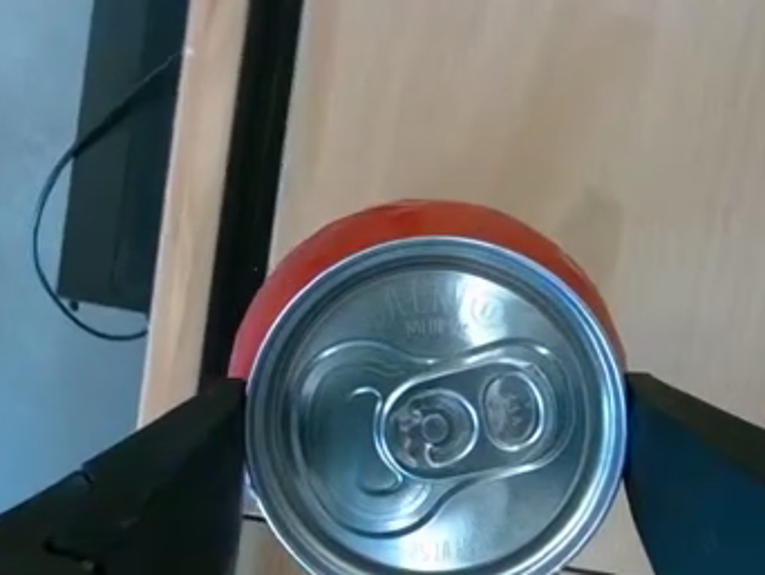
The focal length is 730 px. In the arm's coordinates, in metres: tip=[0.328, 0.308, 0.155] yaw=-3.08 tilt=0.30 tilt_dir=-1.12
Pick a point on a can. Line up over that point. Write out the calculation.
Can: at (426, 359)
Spot straight below the gripper: (436, 412)
Gap right in the picture ≈ -0.001 m
Gap up in the picture ≈ 0.010 m
Picture right, in the arm's axes = (cos(yaw), sin(yaw)) = (cos(-3.08), sin(-3.08)) = (-0.998, -0.062)
Picture up, in the arm's axes = (-sin(yaw), cos(yaw)) = (0.062, -0.998)
Move = gap right × picture right + gap up × picture up = -0.001 × (-0.998, -0.062) + 0.010 × (0.062, -0.998) = (0.002, -0.010) m
Target = tip + move = (0.328, 0.308) + (0.002, -0.010) = (0.330, 0.298) m
Length of the move = √(0.002² + (-0.010)²) = 0.010 m
Lined up before moving (within 0.02 m)? 0.010 < 0.02, so yes
